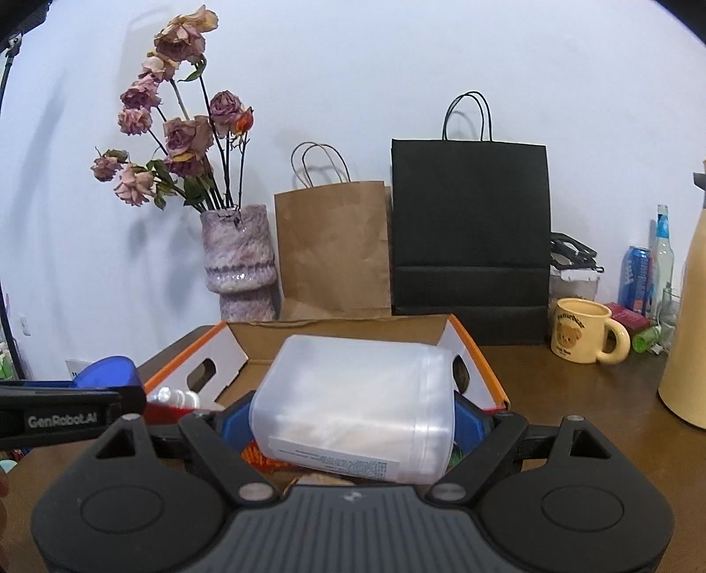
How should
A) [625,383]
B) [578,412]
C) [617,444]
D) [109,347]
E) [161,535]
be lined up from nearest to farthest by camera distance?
[161,535] → [617,444] → [578,412] → [625,383] → [109,347]

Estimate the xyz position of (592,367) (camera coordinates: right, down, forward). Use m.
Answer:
(0.350, 0.072, 0.386)

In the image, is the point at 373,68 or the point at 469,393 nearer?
the point at 469,393

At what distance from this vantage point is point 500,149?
413 mm

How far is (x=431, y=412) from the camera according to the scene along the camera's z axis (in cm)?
10.9

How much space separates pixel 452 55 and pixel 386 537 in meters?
0.690

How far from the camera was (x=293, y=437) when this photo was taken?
0.352 ft

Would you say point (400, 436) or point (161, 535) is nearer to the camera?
point (161, 535)

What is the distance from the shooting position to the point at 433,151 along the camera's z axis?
1.433 ft

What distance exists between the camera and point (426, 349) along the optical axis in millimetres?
138

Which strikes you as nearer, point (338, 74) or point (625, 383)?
point (625, 383)

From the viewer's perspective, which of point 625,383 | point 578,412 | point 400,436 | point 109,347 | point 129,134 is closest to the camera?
point 400,436

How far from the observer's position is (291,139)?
55.2 cm

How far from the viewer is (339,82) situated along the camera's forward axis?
500mm

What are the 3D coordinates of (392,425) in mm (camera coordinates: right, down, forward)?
(13, 36, 106)

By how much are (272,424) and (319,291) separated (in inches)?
18.37

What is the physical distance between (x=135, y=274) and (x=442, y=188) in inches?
29.34

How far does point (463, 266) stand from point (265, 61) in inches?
22.32

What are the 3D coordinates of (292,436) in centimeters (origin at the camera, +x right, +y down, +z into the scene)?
(-2.2, 4.1, 10.7)

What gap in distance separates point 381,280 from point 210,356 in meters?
0.296

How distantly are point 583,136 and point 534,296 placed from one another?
365 millimetres

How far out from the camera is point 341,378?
0.409ft

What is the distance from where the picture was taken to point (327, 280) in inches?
21.89
